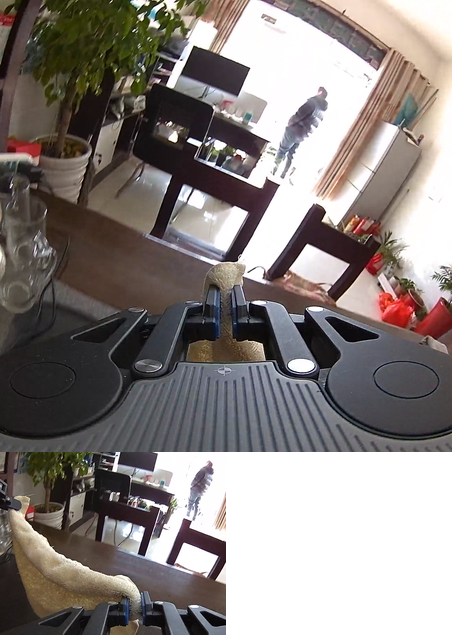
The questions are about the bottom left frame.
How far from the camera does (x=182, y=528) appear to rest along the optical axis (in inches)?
37.18

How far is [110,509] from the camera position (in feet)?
3.62

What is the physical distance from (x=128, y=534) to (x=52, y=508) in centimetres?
126.6

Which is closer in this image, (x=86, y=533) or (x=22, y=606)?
(x=22, y=606)

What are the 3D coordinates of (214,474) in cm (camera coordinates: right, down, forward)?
(222.0, -163.5, 287.0)

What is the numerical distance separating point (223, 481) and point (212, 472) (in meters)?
0.41

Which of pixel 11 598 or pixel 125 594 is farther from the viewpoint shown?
pixel 11 598

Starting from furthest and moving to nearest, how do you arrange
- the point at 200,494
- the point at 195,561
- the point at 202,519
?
the point at 202,519 → the point at 200,494 → the point at 195,561

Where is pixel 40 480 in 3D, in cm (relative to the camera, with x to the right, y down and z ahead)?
(-65.9, -56.3, 125.9)

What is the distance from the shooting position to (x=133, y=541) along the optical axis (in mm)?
2397

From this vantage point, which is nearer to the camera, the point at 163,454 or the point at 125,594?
the point at 125,594

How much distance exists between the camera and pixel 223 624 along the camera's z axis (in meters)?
0.06

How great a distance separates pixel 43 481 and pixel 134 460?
1.66 m

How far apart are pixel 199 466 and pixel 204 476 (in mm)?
337

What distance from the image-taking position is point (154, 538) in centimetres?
255.1

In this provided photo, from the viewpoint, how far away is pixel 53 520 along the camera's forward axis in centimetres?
148.2

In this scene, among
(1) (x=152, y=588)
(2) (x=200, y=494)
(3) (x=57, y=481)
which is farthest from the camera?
(2) (x=200, y=494)

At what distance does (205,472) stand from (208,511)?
960 mm

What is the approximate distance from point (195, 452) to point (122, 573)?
11.868 feet

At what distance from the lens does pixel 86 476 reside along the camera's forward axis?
2004 mm

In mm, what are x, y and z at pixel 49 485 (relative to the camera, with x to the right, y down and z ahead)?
(-637, -577, 1432)

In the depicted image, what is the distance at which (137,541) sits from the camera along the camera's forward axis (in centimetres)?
240.9

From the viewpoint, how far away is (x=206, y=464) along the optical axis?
108.85 inches
